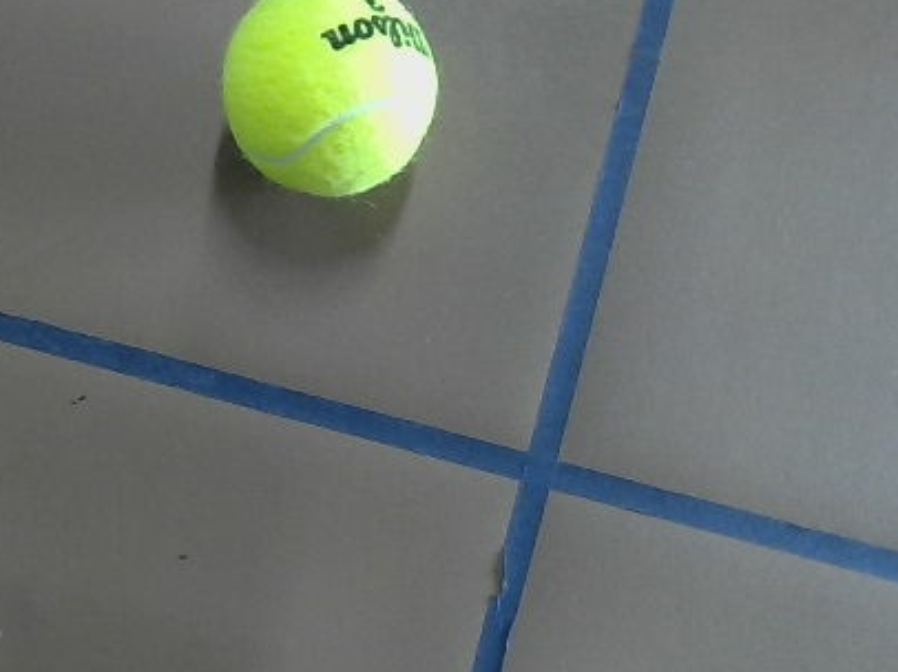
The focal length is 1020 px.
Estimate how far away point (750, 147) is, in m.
0.358
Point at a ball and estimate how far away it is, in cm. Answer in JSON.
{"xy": [330, 67], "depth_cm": 29.8}
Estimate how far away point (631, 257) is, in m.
0.356
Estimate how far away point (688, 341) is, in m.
0.353
